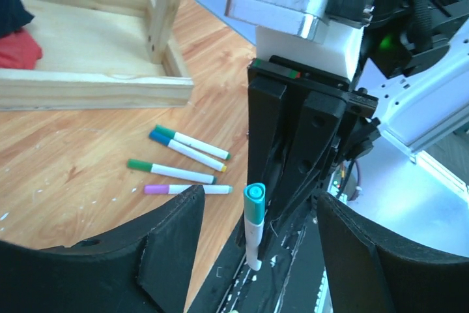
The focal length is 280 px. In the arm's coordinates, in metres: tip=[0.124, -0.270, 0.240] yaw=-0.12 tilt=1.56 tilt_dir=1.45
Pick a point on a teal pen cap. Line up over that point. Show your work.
Teal pen cap: at (255, 190)
Where the gripper would land: (258, 195)
Offset right in the image ≈ -0.002 m
Offset up in the image ≈ 0.002 m
Image right, in the arm's axes = (cos(yaw), sin(yaw)) = (cos(-0.12), sin(-0.12)) = (0.993, -0.120)
Image up, in the arm's axes = (-sin(yaw), cos(yaw)) = (0.120, 0.993)
Move = offset right * image right + offset up * image up = -0.002 * (0.993, -0.120) + 0.002 * (0.120, 0.993) = (-0.002, 0.002) m
New position = tip + move = (0.124, -0.270) + (-0.002, 0.002) = (0.122, -0.268) m
Length of the move = sqrt((-0.002)^2 + 0.002^2) = 0.003 m
Lined up to begin with (within 0.02 m)? 0.003 < 0.02, so yes
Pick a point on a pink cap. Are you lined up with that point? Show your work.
Pink cap: at (153, 189)
Where the gripper would land: (258, 195)
Offset right in the image ≈ -0.049 m
Offset up in the image ≈ 0.116 m
Image right, in the arm's axes = (cos(yaw), sin(yaw)) = (cos(-0.12), sin(-0.12)) = (0.993, -0.120)
Image up, in the arm's axes = (-sin(yaw), cos(yaw)) = (0.120, 0.993)
Move = offset right * image right + offset up * image up = -0.049 * (0.993, -0.120) + 0.116 * (0.120, 0.993) = (-0.035, 0.121) m
New position = tip + move = (0.124, -0.270) + (-0.035, 0.121) = (0.089, -0.149) m
Length of the move = sqrt((-0.035)^2 + 0.121^2) = 0.126 m
Lined up (within 0.02 m)? 0.126 >= 0.02, so no
